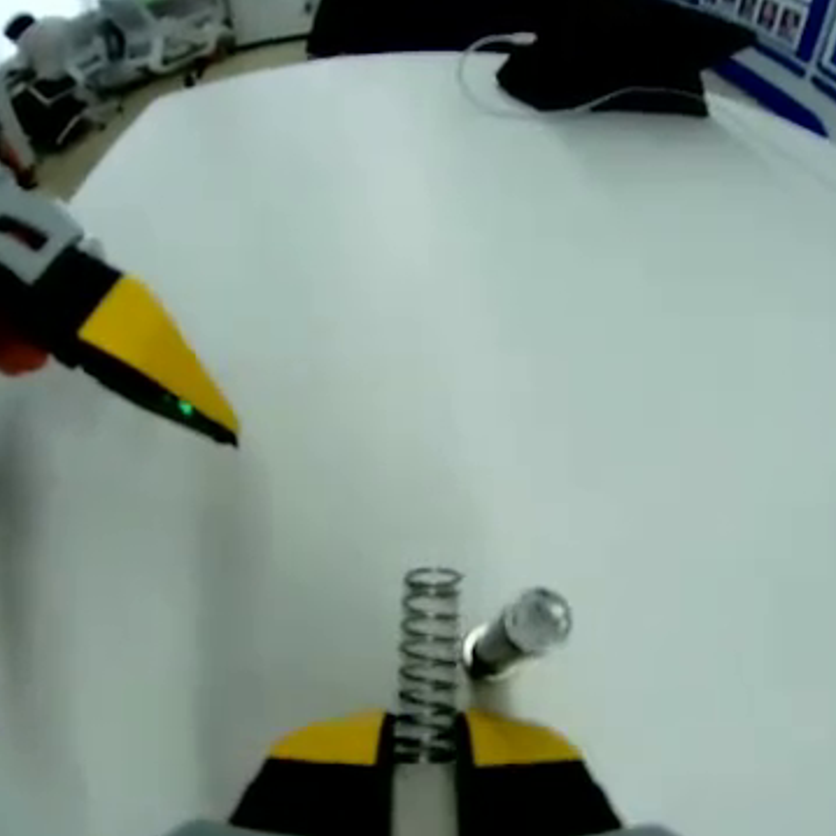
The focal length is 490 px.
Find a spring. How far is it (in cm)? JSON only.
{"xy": [431, 587], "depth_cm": 12.6}
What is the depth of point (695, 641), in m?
0.127
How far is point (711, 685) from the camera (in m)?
0.121
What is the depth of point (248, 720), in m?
0.117
